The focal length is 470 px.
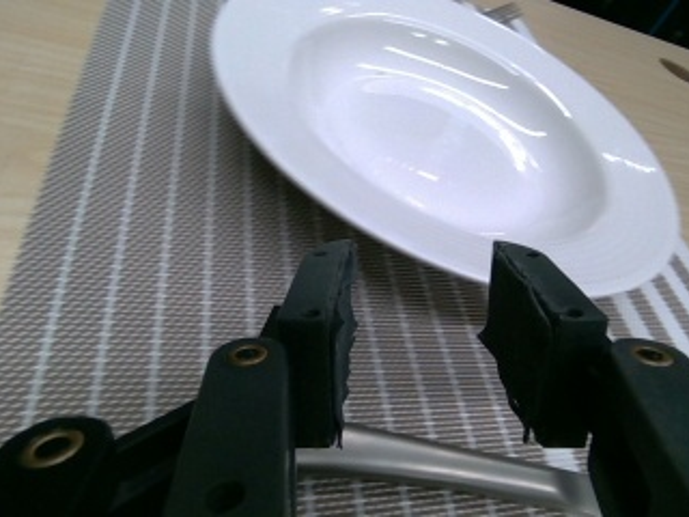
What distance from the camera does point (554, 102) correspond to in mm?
246

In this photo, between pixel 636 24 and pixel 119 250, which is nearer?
pixel 119 250

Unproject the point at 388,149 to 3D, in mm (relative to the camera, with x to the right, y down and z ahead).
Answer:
(21, -50, 214)

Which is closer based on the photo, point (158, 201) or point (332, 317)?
point (332, 317)

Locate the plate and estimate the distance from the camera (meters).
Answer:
[444, 130], 0.238 meters

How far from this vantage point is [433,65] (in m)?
0.257

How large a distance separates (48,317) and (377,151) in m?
0.139

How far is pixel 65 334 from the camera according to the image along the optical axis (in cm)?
12.8

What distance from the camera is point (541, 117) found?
0.247m

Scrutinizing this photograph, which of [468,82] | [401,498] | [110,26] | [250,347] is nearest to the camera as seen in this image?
[250,347]

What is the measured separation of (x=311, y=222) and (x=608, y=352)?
124 millimetres

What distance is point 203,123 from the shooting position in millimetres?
196

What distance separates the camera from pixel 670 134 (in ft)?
1.127

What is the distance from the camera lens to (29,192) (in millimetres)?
153

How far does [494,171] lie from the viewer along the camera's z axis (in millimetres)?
228

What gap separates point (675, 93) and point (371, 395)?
45.0 cm

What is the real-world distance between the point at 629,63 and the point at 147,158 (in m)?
0.455

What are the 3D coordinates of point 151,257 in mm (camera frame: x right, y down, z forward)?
(-59, 0, 150)
